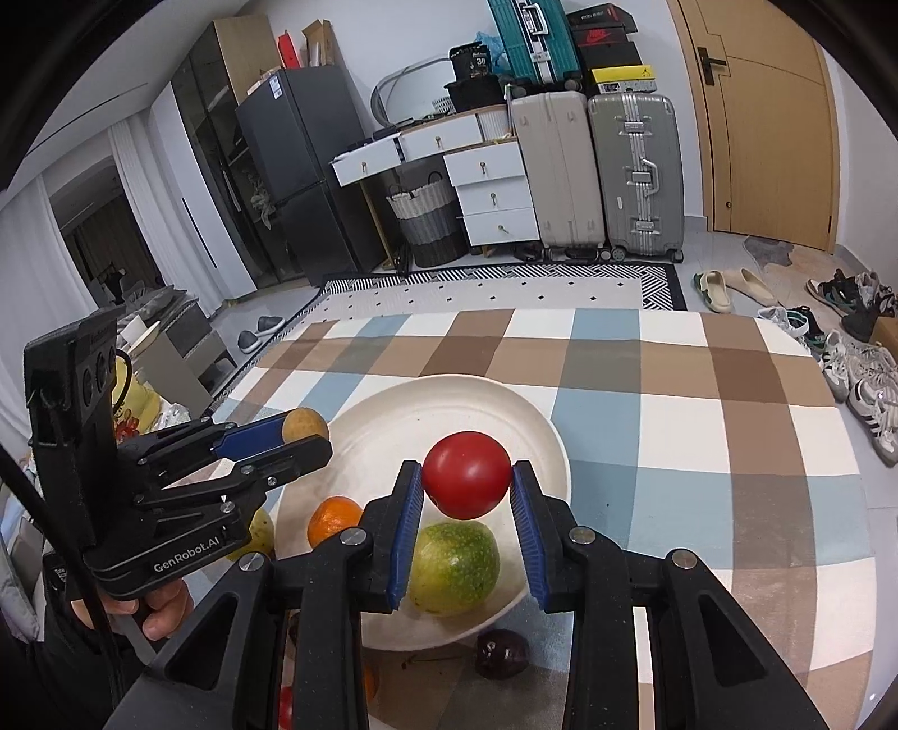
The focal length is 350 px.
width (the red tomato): 31 millimetres
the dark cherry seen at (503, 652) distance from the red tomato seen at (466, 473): 94 millimetres
